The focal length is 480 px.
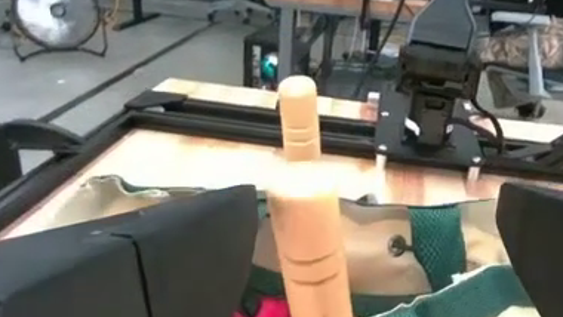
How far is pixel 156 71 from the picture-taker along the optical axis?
329.3 cm

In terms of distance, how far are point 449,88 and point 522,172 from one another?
0.136 meters

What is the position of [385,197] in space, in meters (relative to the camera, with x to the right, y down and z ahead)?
(0.108, 0.040, 0.490)

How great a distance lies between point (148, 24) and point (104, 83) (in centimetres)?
147.1

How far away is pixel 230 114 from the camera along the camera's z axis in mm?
640

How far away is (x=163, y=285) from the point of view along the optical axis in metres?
0.068

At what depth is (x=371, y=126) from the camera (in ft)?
2.000

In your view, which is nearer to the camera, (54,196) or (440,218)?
(440,218)

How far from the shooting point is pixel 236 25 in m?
4.492

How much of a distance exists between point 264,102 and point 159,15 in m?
4.315

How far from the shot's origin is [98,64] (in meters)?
3.424

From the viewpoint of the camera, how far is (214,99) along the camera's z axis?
2.296 feet

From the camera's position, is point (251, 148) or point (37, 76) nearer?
point (251, 148)

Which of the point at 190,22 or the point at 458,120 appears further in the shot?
the point at 190,22

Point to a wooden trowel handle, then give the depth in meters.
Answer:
[304, 246], 0.113 meters

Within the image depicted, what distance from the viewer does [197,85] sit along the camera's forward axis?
0.757 m

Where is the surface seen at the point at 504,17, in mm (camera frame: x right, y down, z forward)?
(887, -563, 1787)

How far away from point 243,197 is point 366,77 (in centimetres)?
273.1
